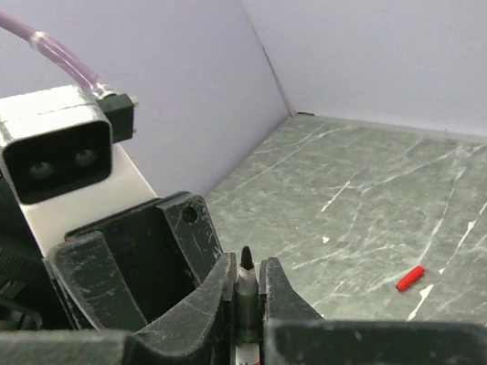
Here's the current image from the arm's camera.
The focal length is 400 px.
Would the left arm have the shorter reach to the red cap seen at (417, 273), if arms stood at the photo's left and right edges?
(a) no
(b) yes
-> a
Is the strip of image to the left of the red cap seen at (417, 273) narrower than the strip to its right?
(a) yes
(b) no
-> b
